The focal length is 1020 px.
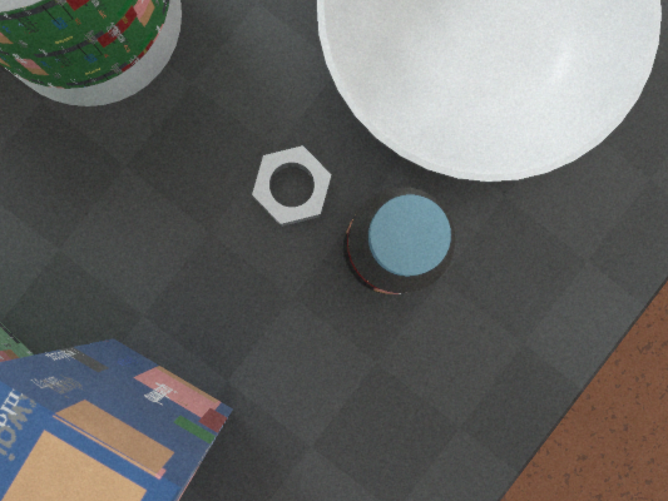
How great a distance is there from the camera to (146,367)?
1.452 ft

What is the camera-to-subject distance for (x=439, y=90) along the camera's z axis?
47.8cm

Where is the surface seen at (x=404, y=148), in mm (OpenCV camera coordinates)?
(30, -44, 435)

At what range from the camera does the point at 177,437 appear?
0.335 m

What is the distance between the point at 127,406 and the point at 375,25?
22.4 cm

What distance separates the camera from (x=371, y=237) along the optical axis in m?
0.377

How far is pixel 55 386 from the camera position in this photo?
0.306 meters

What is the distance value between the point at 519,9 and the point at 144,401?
0.257 m

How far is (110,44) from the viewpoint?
1.303ft

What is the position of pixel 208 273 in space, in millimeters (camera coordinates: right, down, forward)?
(-59, 11, 475)

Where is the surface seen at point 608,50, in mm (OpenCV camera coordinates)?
(125, -91, 462)

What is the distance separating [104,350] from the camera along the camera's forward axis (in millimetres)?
425

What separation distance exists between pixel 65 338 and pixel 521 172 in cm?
22.1

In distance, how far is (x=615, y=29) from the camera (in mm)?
460

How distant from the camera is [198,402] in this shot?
432 millimetres
